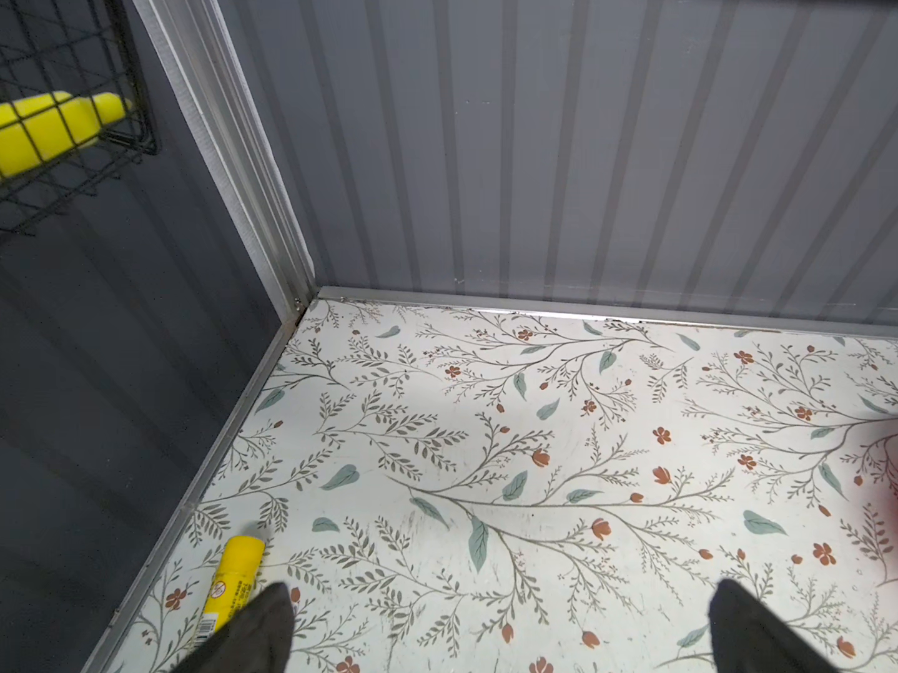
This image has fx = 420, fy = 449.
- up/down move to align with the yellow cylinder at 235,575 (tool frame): Down: 7 inches
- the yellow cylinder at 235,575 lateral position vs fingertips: Left: 7 inches
